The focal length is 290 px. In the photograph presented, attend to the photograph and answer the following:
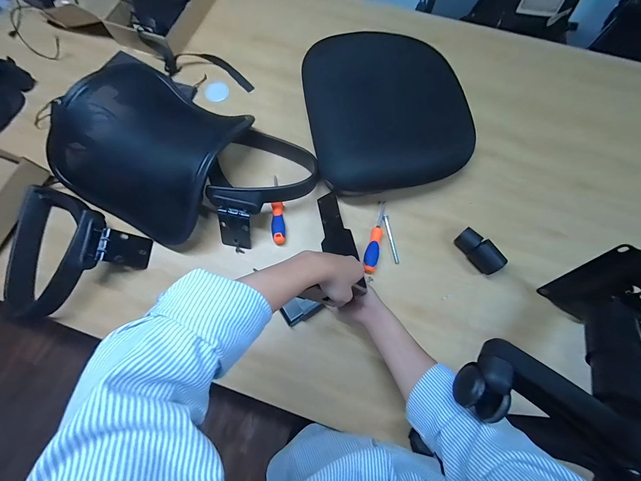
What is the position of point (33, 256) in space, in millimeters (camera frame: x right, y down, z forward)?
(-696, 38, 702)

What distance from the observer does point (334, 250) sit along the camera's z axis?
2.101 ft

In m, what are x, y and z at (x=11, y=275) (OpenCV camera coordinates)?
(-0.702, 0.079, 0.657)

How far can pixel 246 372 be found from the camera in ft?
2.010

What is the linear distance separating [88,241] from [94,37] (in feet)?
2.447

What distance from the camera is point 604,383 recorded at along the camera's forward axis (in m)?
0.461

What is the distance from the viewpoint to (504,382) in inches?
12.66

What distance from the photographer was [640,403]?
0.425 m

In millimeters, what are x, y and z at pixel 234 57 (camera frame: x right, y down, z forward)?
(-266, -564, 892)

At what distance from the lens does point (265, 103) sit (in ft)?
2.822

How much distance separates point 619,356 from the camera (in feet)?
1.566

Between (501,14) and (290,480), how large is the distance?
146.0cm

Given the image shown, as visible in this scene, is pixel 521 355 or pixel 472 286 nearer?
pixel 521 355

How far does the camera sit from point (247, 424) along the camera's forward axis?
1.281 meters

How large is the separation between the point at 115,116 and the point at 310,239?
67.6cm

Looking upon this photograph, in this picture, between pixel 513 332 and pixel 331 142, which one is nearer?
pixel 513 332

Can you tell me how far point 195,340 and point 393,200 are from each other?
60.5cm

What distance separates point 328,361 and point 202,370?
1.475ft

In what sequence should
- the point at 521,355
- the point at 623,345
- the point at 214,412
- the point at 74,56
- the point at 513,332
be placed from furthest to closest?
the point at 214,412, the point at 74,56, the point at 513,332, the point at 623,345, the point at 521,355

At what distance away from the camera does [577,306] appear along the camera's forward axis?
0.607 meters

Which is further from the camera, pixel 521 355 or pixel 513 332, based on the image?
pixel 513 332

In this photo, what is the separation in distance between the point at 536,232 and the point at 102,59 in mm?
1344

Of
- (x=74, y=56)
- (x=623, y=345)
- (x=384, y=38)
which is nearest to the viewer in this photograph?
(x=623, y=345)
